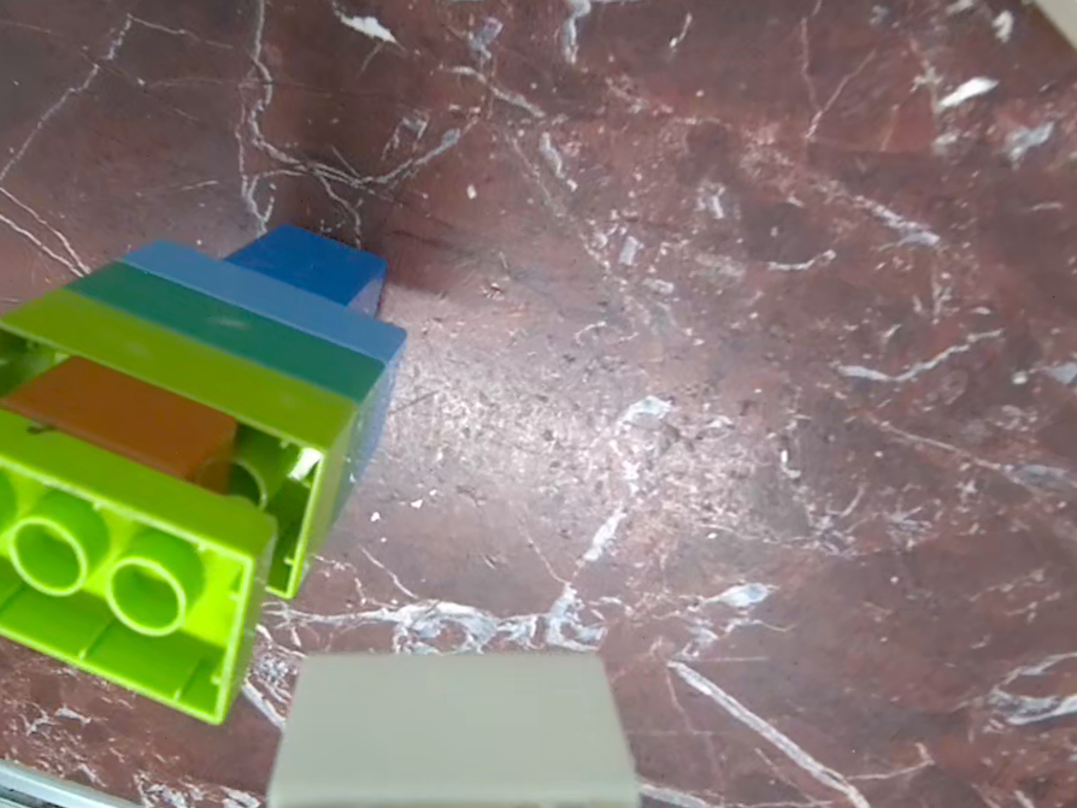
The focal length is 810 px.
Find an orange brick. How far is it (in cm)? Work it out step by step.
Pixel: (123, 414)
Edge pixels: (32, 379), (232, 458)
Apparent span = sqrt((232 - 32)**2 + (458 - 379)**2) = 215 px
True span ~ 3.4 cm
Depth = focal length * true span / apparent span = 810 * 3.4 / 215 = 12.8 cm
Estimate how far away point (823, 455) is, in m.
0.224
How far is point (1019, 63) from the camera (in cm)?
18.3
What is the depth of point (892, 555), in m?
0.230
